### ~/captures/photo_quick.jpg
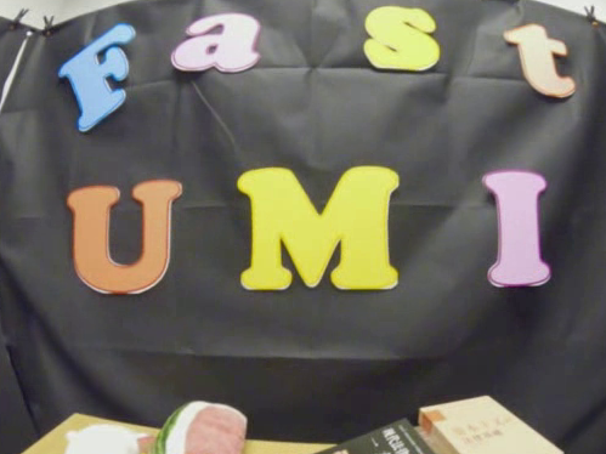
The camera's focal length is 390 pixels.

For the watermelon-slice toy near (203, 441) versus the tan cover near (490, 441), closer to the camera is the tan cover.
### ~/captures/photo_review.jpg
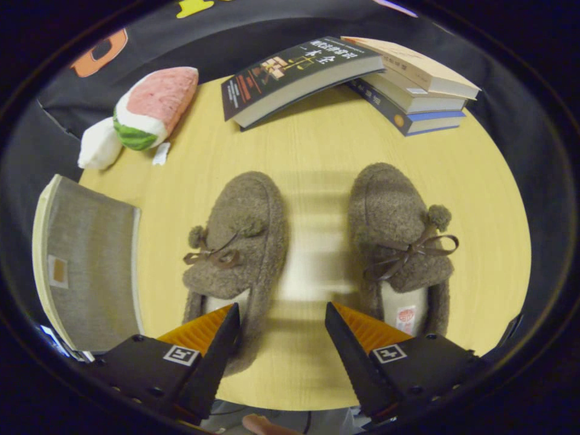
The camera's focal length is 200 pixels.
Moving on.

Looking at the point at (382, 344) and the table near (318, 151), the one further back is the table near (318, 151).
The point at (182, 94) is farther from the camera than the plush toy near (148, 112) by 59mm.
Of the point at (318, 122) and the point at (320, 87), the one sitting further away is the point at (318, 122).
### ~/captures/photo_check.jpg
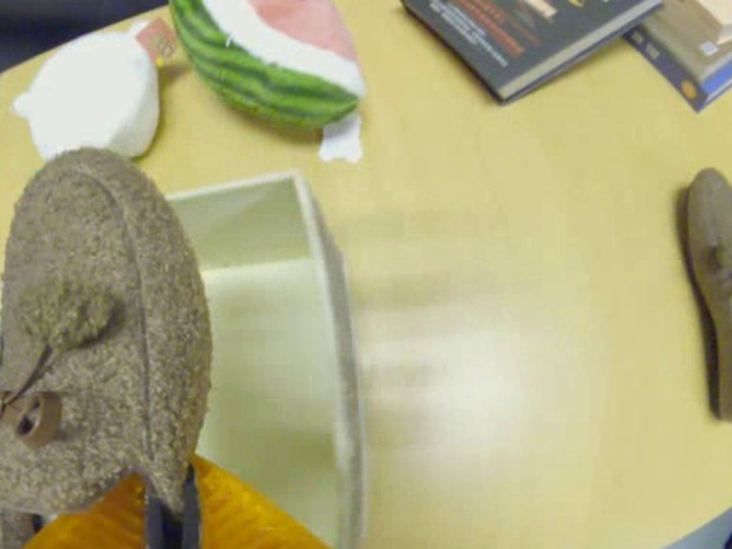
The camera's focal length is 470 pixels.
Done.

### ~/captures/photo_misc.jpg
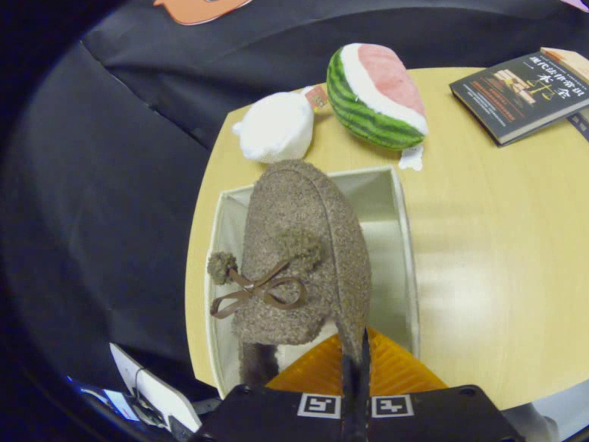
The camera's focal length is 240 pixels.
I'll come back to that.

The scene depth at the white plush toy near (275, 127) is 382mm.
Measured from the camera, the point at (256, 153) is 410mm away.
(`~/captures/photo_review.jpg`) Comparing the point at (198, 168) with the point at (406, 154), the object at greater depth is the point at (198, 168).
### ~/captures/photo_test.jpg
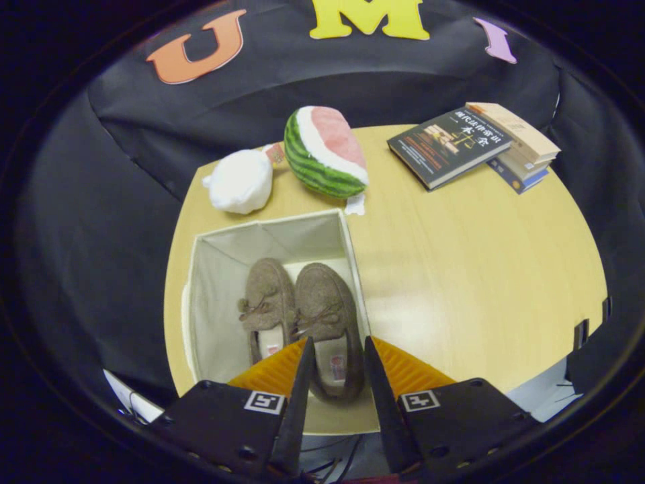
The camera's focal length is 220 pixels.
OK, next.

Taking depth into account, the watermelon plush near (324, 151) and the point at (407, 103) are 472mm apart.
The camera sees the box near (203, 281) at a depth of 259mm.
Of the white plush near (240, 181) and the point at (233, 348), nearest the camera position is the point at (233, 348).
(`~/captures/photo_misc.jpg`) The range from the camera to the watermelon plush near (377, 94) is 284mm.
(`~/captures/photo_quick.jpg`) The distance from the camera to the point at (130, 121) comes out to 963mm.
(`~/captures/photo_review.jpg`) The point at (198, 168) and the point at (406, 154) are 308mm apart.
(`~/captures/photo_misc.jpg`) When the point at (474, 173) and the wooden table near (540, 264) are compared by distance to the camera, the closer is the wooden table near (540, 264).
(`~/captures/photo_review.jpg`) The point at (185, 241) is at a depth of 226mm.
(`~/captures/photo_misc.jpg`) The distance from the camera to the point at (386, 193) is 246mm.
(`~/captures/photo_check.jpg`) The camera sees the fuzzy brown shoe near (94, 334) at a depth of 111mm.
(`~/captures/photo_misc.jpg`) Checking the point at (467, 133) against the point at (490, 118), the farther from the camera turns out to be the point at (467, 133).
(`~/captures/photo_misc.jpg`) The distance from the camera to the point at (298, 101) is 390mm.
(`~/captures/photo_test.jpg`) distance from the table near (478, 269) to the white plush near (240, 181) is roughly 480mm
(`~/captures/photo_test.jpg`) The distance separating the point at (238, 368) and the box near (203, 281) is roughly 151mm.
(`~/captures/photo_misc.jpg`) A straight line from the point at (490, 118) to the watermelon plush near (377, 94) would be 205mm long.
